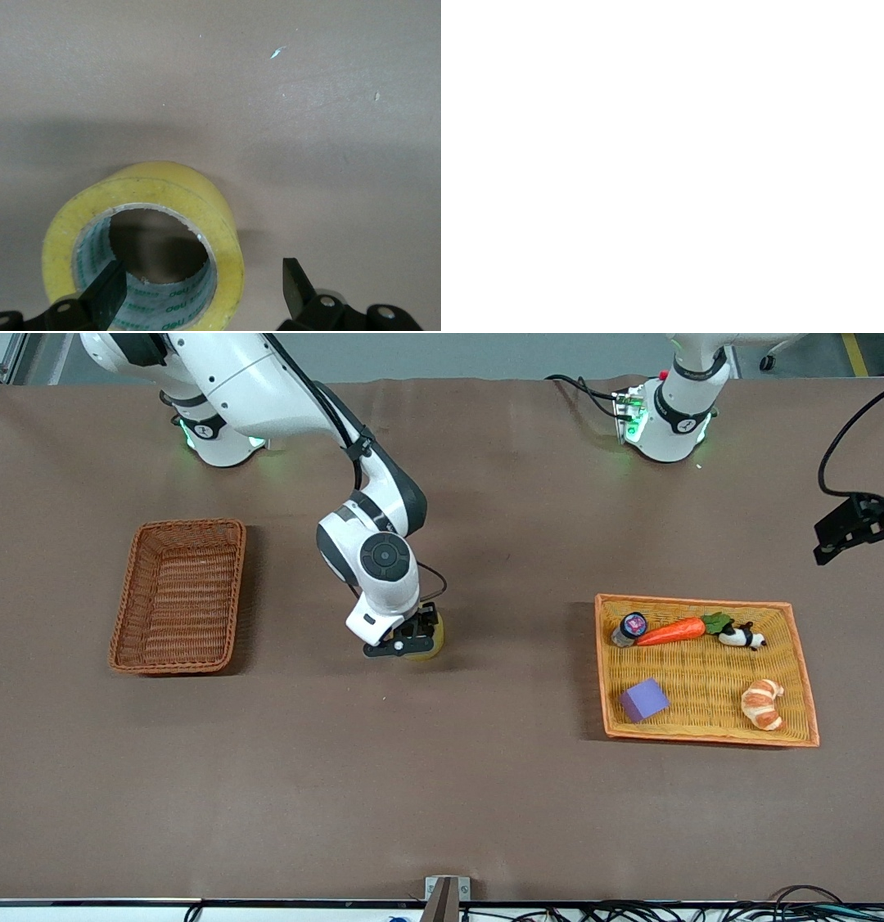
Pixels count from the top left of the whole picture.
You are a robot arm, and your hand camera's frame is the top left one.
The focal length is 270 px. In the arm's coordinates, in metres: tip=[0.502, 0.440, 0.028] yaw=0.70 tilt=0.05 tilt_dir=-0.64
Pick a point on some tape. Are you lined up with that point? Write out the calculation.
Tape: pixel (207, 200)
Where the gripper would land: (205, 248)
Gap right in the picture: about 0.003 m
Gap up in the picture: about 0.047 m
Picture right, in the arm's axes = (cos(yaw), sin(yaw)) = (cos(0.70), sin(0.70)) = (0.765, 0.644)
Picture up, in the arm's axes = (-sin(yaw), cos(yaw)) = (-0.644, 0.765)
Move = gap right * picture right + gap up * picture up = 0.003 * (0.765, 0.644) + 0.047 * (-0.644, 0.765) = (-0.028, 0.038) m
New position = tip + move = (0.502, 0.440) + (-0.028, 0.038) = (0.474, 0.478) m
Length of the move = sqrt((-0.028)^2 + 0.038^2) = 0.047 m
Lined up (within 0.02 m)? 0.047 >= 0.02, so no
